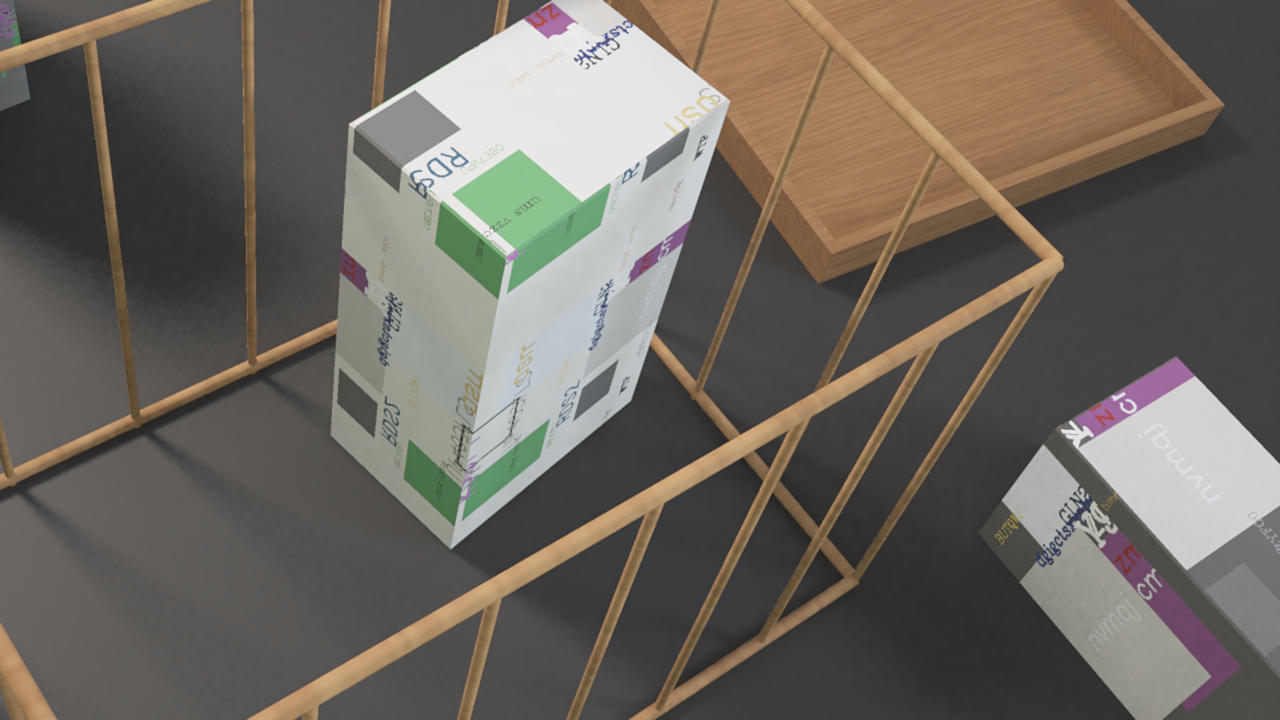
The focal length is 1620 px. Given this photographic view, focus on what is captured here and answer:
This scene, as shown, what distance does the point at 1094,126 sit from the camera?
2.425 ft

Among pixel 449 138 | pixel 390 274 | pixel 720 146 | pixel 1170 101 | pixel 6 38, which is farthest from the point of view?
pixel 1170 101

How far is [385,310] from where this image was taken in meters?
0.492

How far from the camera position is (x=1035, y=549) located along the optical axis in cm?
57.9

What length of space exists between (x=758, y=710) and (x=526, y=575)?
222 mm

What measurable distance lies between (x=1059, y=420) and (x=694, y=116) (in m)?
0.247

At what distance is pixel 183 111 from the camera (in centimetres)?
64.8

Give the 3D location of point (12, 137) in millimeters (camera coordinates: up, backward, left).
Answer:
(86, -625, 242)

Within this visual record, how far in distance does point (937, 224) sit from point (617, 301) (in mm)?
207

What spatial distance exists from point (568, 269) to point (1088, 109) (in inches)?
14.54

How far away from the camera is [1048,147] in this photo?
72.6 cm

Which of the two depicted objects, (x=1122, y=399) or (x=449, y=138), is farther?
(x=1122, y=399)

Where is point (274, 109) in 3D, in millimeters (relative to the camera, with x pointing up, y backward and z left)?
(102, -658, 148)

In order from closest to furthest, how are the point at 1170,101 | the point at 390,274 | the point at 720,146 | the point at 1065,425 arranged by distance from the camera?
the point at 390,274
the point at 1065,425
the point at 720,146
the point at 1170,101

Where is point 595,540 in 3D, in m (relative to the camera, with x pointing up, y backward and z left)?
(-0.040, -0.356, 0.010)

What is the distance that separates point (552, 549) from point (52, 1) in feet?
1.417

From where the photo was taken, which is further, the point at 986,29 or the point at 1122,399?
the point at 986,29

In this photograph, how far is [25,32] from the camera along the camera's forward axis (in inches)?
25.85

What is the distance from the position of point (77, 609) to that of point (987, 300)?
1.006 feet

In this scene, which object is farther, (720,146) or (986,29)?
(986,29)

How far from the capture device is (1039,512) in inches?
22.40

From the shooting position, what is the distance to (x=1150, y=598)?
0.539m

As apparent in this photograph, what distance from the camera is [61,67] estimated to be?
650mm
